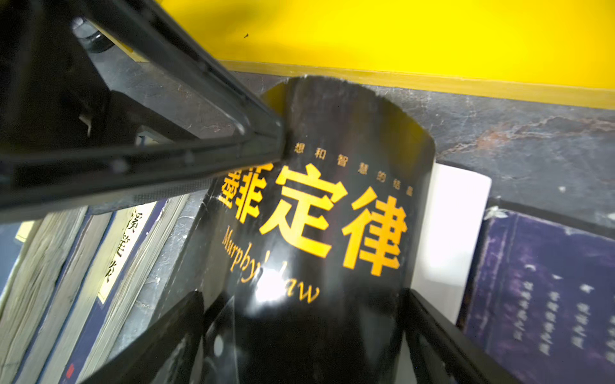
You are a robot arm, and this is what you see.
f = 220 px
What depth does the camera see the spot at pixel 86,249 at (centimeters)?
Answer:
15.4
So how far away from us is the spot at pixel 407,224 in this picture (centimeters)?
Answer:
9.3
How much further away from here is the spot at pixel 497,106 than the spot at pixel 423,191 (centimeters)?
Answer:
2.1
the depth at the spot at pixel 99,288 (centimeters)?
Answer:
16.0
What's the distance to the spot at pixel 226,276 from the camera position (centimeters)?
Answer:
8.9
